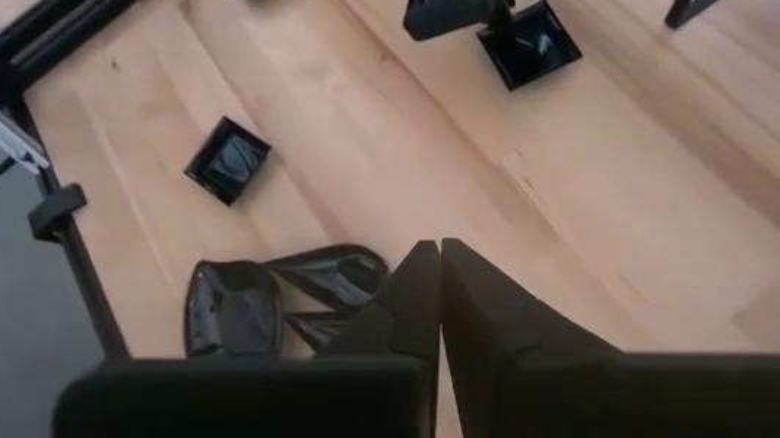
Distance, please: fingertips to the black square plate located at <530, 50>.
Approximately 31.2 cm.
